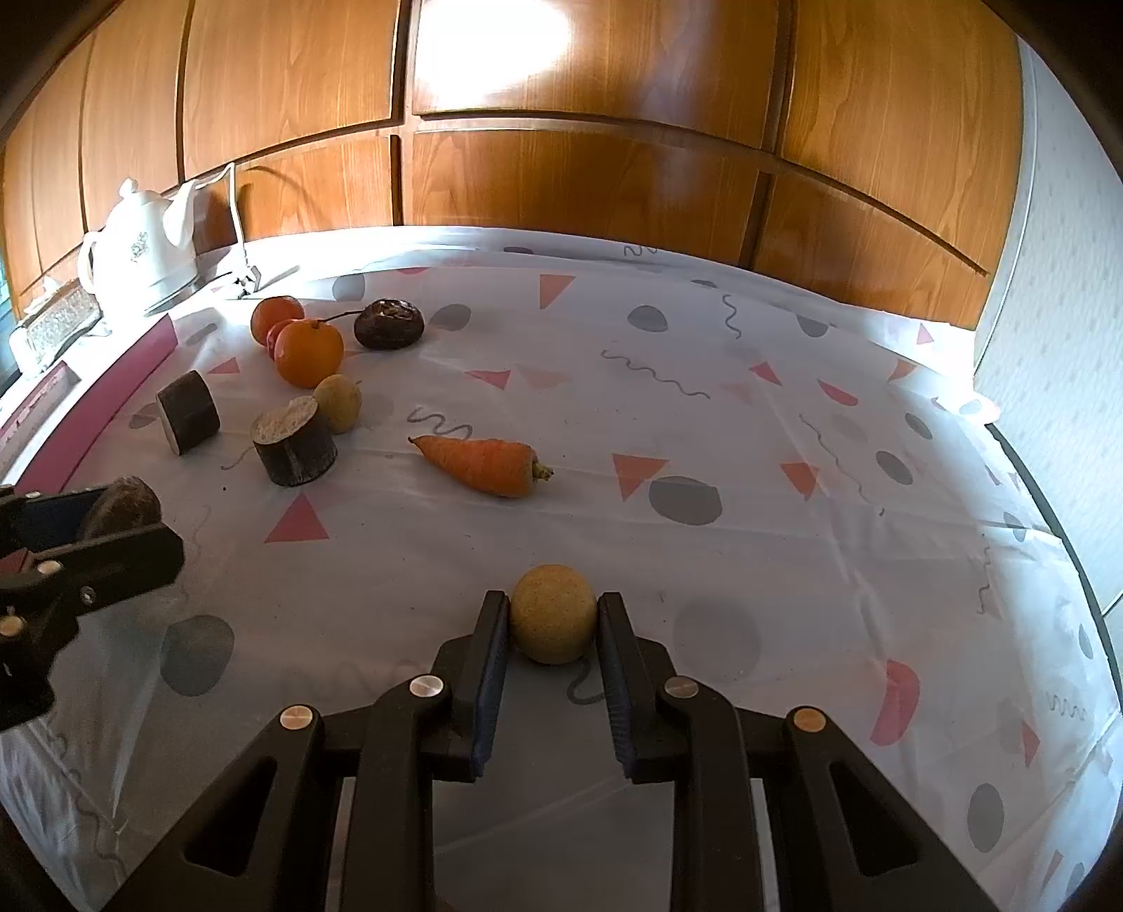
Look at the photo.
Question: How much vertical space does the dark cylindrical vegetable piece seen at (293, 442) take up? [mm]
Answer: 24 mm

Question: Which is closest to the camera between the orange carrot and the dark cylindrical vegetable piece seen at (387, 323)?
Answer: The orange carrot

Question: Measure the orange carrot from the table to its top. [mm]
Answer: 15 mm

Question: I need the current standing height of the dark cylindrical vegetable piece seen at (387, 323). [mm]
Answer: 22 mm

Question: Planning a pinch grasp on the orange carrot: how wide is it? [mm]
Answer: 19 mm

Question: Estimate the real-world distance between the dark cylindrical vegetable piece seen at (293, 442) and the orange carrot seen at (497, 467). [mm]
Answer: 80 mm

